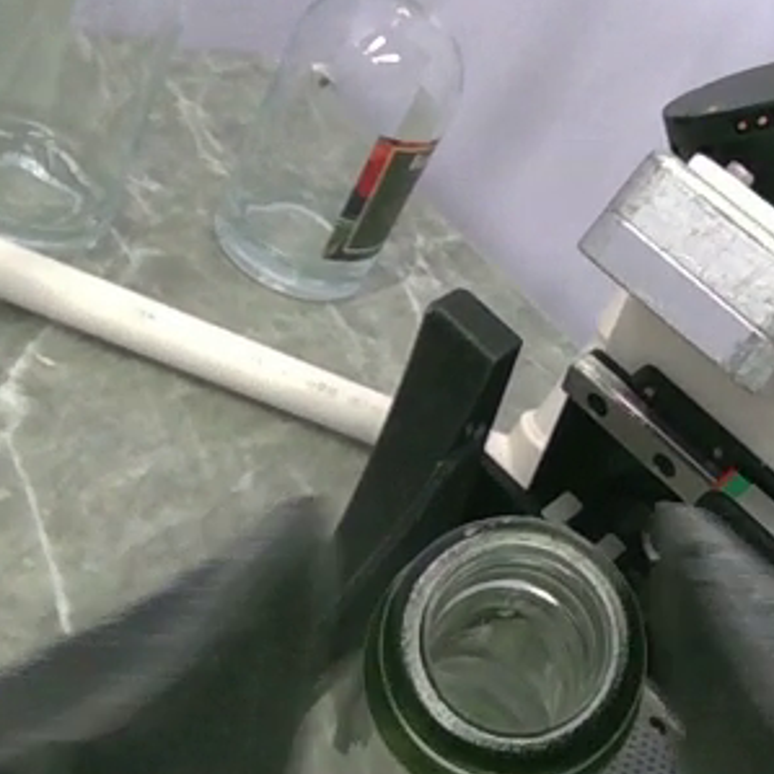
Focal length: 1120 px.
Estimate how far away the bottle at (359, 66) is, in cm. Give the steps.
Real span ~ 9.0 cm
Edges: (293, 33), (452, 113)
Span in pixels = sqrt((452 - 293)**2 + (113 - 33)**2) = 178 px
Depth = focal length * real span / span in pixels = 1120 * 9.0 / 178 = 56.6 cm
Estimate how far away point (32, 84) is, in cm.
49.5
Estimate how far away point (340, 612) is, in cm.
25.4
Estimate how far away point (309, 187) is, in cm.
58.9
